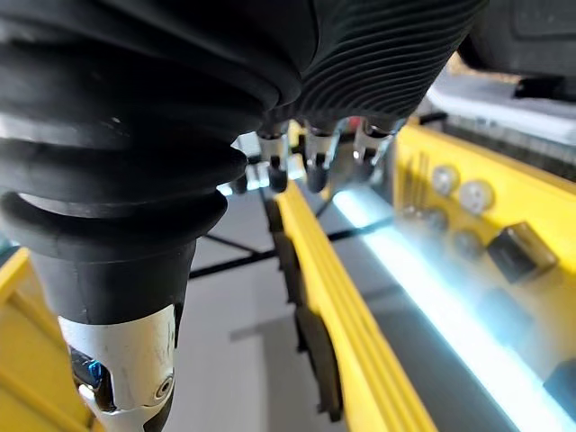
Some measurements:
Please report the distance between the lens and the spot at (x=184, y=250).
70 millimeters
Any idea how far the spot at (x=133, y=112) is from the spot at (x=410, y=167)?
1014 millimeters
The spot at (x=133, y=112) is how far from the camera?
47 millimeters
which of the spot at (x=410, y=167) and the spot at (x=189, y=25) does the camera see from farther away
the spot at (x=410, y=167)
